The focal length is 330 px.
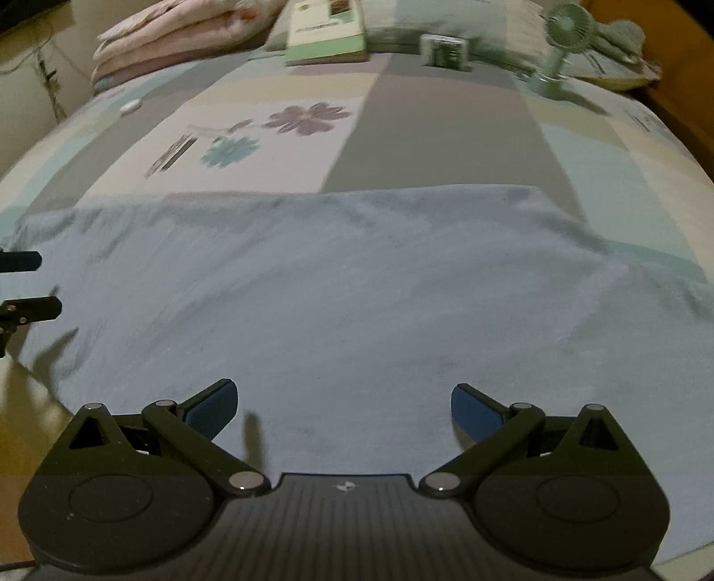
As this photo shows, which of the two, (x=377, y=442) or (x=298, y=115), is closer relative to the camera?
(x=377, y=442)

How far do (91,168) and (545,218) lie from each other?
62.1cm

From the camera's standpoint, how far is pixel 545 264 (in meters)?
0.201

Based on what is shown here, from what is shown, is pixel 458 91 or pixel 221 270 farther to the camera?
pixel 458 91

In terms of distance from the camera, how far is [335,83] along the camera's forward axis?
0.454 m

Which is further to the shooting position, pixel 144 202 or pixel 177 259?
pixel 144 202

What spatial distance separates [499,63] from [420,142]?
43.9cm

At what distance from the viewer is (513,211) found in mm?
226

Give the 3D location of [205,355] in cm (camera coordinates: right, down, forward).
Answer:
(-8.6, 2.9, 18.8)

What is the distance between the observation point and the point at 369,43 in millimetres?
557

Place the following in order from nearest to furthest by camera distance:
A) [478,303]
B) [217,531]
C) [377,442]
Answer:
[217,531] < [377,442] < [478,303]

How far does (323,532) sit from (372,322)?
5.96 inches

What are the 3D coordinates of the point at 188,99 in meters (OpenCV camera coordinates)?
(-0.307, -0.401, 0.497)

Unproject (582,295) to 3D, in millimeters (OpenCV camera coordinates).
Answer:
(160, -8, 184)

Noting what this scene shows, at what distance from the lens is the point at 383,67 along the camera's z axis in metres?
0.497

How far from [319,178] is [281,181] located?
0.036 m

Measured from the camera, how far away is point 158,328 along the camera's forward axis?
20.1cm

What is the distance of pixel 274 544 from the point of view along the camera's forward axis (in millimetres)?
41

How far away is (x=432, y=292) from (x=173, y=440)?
6.57 inches

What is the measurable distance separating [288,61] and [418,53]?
278 millimetres

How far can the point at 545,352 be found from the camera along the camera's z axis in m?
0.169

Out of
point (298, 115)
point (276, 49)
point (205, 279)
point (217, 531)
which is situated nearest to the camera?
point (217, 531)

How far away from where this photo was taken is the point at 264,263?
22.5 cm
